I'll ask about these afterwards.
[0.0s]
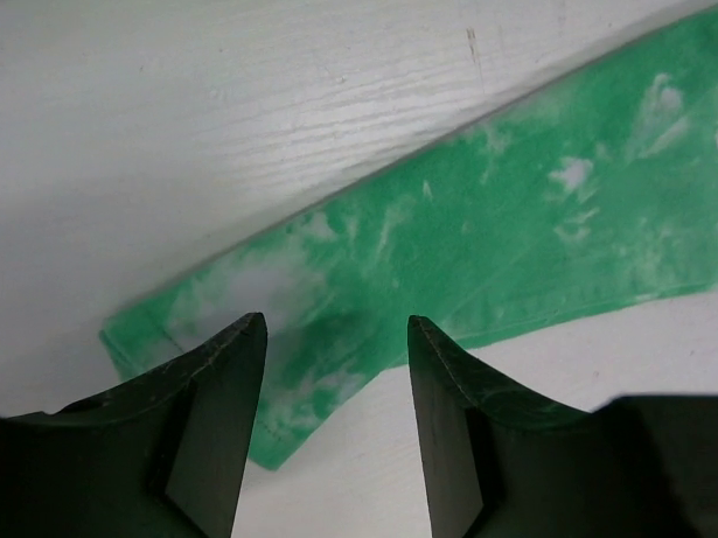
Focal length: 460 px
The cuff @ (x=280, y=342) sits 17.0 cm from the camera.
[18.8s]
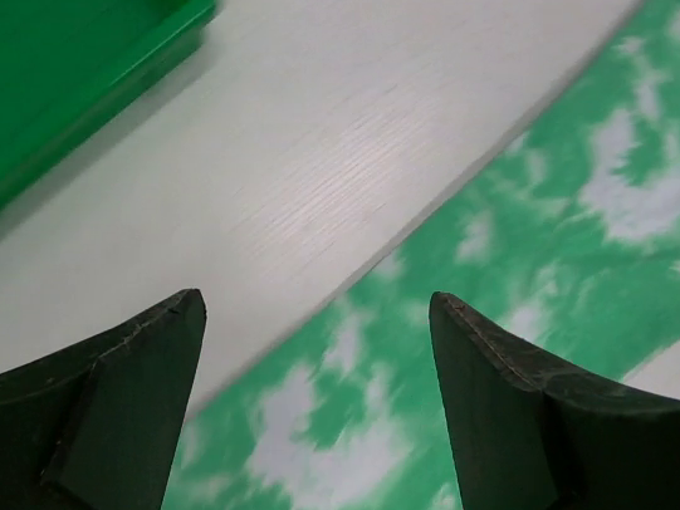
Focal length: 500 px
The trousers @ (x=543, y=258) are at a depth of 32.8 cm.
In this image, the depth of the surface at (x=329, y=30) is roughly 33.5 cm.
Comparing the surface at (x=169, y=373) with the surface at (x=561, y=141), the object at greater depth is the surface at (x=561, y=141).
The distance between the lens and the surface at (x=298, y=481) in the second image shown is 31.5 cm.
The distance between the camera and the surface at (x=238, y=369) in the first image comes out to 11.5 cm.
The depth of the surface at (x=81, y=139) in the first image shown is 15.3 cm.
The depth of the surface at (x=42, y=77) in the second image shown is 29.7 cm.
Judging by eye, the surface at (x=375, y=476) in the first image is 20.9 cm from the camera.
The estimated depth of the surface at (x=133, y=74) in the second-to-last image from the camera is 15.4 cm.
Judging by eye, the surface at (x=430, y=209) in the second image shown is 33.8 cm from the camera.
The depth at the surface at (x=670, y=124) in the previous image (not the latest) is 18.9 cm.
